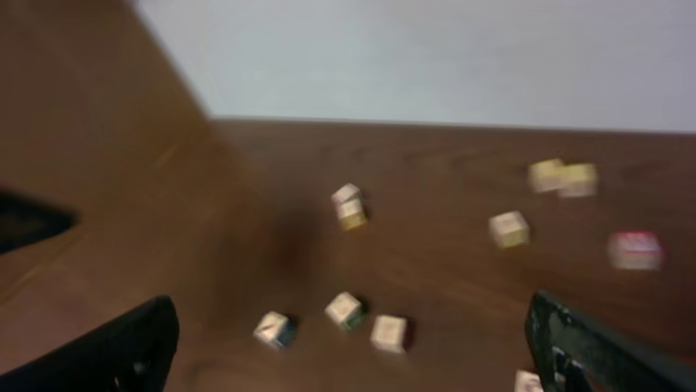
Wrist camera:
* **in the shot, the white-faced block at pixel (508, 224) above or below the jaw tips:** above
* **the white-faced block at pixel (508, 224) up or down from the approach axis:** down
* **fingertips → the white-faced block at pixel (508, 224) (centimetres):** 40.2
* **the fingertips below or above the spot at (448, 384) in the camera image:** above
